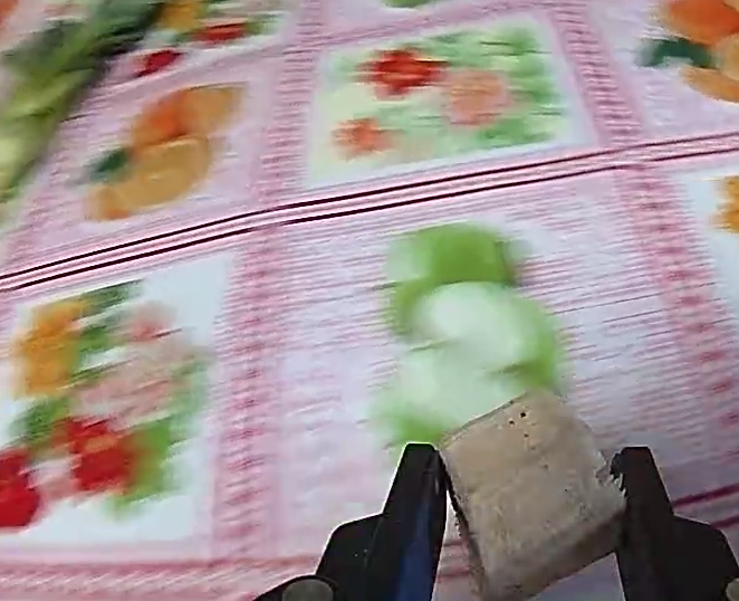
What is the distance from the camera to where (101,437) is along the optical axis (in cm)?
20.0

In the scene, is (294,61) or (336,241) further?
(294,61)

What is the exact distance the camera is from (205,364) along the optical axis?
205 millimetres

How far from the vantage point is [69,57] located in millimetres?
354

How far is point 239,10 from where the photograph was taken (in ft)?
1.201

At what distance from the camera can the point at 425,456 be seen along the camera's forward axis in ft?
0.369

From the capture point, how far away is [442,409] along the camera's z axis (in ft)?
0.574

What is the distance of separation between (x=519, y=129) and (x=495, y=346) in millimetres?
94

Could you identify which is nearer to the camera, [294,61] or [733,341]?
[733,341]

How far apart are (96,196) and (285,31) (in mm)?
128

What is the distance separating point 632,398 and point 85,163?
0.861ft

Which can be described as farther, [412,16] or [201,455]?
[412,16]

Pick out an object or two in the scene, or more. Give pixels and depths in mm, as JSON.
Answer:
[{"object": "pale cylindrical chunk", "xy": [528, 509], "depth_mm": 95}]

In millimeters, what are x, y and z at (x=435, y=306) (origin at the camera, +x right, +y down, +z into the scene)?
(19, 2, 196)

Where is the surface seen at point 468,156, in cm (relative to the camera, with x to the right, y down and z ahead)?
(3.3, -5.0, 23.3)

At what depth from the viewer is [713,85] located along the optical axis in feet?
0.736

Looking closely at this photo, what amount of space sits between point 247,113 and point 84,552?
18.9cm

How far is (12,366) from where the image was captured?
9.11 inches
